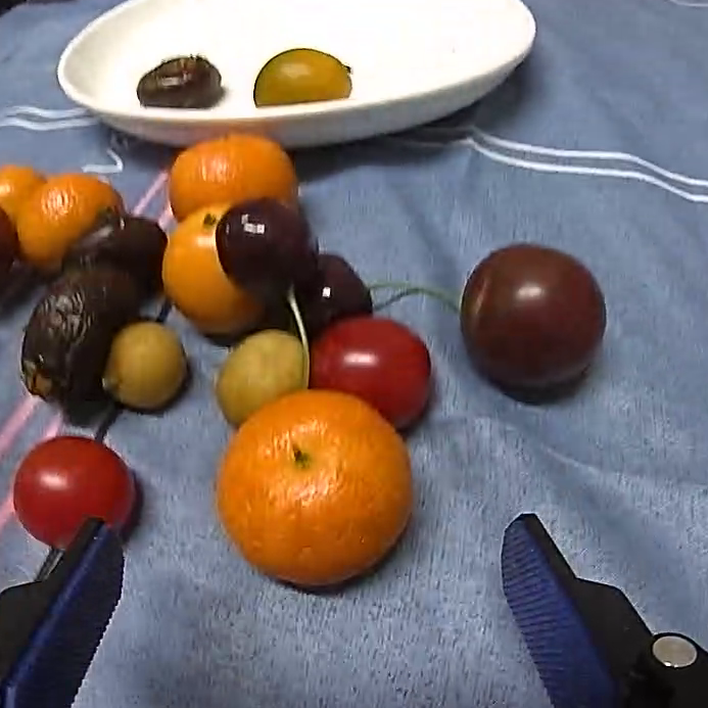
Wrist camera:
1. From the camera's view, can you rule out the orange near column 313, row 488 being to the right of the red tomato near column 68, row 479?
No
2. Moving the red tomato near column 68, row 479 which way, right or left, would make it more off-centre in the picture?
Left
